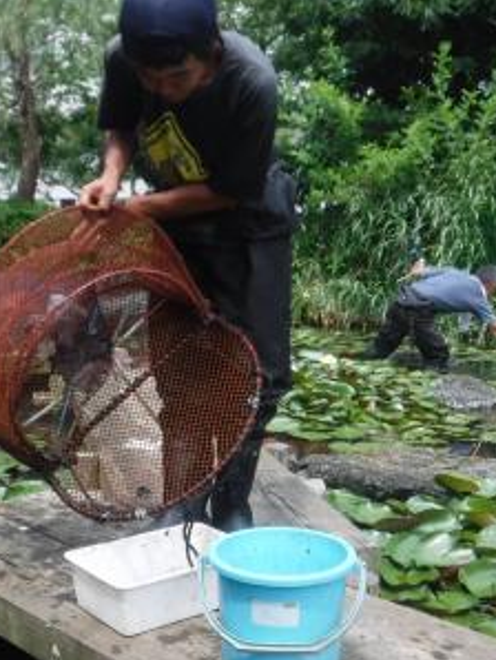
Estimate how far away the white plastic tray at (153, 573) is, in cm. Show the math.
Opposite edges: (69, 570), (222, 534)
Physical size ~ 38.4 cm
Apparent size = sqrt((222 - 69)**2 + (570 - 534)**2) = 157 px
Focal length ~ 890 px
Distance from the camera = focal length * physical size / apparent size = 890 * 38.4 / 157 = 217.7 cm
